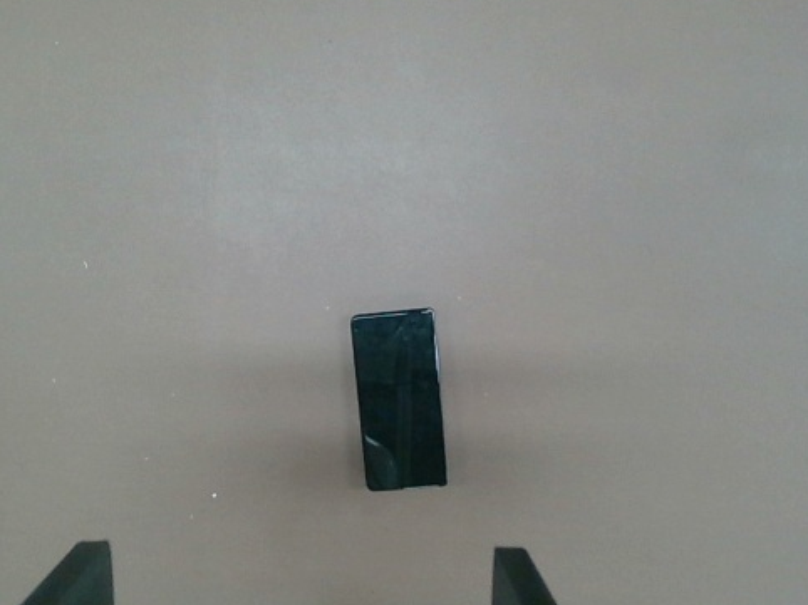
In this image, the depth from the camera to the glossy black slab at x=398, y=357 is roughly 555 millimetres.
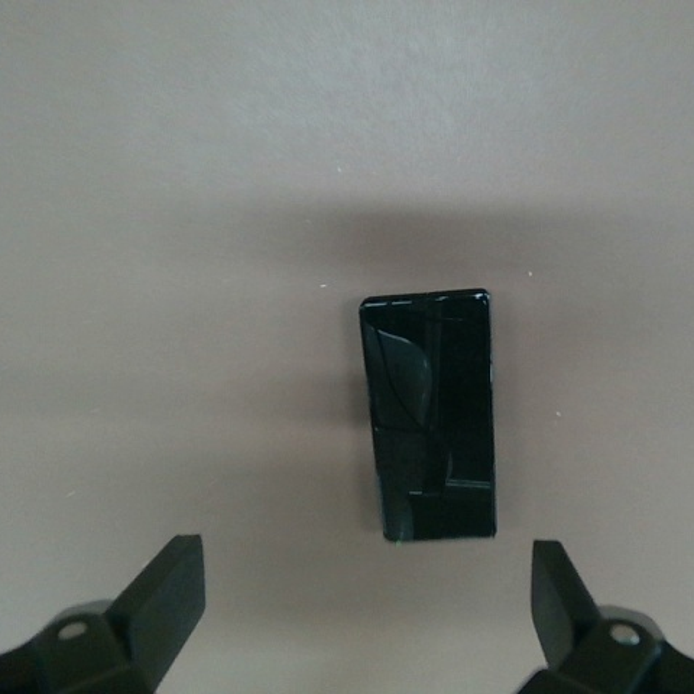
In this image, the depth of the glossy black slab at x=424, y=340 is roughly 308 millimetres.
